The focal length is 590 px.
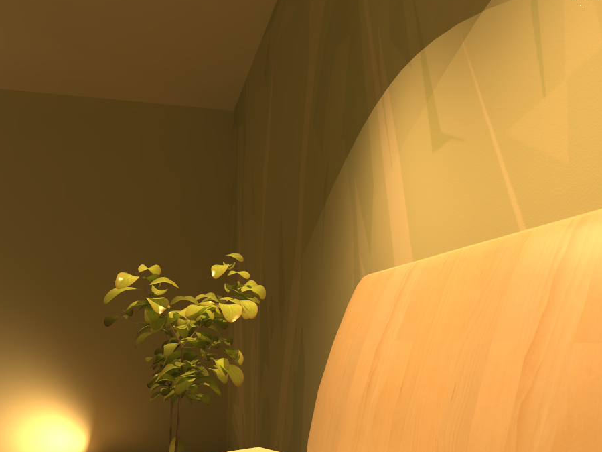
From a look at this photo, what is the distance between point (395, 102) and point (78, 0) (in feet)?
7.23

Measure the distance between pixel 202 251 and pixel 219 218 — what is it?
0.89 feet

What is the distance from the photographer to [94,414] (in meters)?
3.81

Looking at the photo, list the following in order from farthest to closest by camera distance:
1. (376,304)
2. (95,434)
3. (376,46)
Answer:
(95,434) > (376,46) > (376,304)

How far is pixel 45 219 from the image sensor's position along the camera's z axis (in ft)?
12.9

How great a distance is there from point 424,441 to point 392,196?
70cm

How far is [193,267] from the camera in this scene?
4130mm

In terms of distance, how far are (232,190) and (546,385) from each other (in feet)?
12.3

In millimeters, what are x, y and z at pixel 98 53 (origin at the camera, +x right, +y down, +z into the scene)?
(-1209, -1027, 3514)

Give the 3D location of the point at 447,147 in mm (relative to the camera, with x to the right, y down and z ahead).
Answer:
(287, -154, 1161)

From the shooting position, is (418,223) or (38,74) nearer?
(418,223)

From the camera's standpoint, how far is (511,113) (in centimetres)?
96

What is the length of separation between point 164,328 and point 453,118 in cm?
110

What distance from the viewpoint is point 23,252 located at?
387 cm

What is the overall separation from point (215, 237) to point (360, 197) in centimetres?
269

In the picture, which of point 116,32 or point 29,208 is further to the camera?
point 29,208

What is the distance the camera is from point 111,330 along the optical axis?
3925 millimetres

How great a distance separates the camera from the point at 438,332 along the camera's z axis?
2.96 ft

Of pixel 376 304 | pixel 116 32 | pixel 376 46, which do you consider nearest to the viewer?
pixel 376 304

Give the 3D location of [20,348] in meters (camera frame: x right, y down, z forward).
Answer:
(-1.78, 0.77, 3.77)

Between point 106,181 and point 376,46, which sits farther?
point 106,181

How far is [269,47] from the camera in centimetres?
309

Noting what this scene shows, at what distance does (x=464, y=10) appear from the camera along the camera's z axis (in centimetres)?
112
